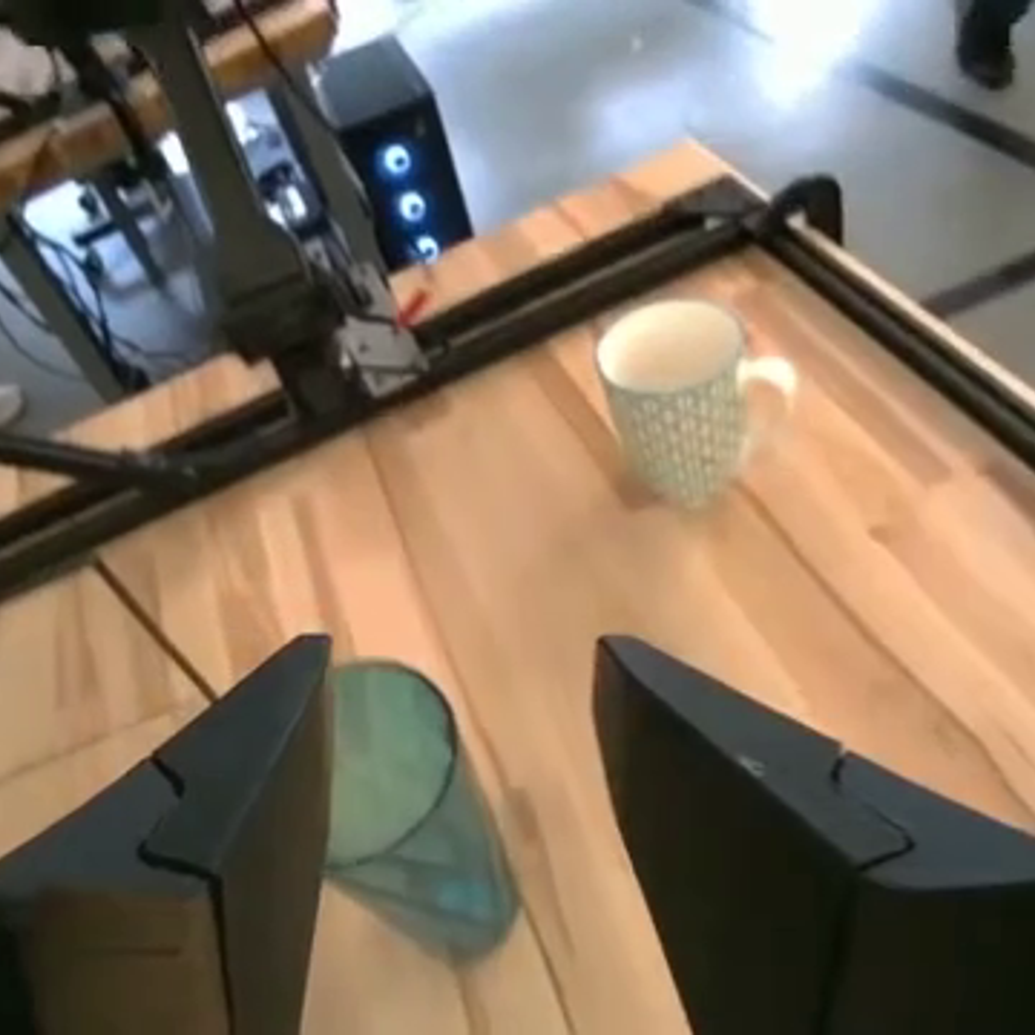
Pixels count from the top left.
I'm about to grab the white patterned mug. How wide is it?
0.12 m
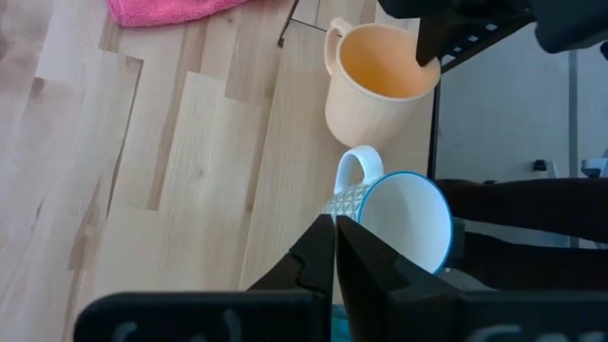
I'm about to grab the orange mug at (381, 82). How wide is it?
0.08 m
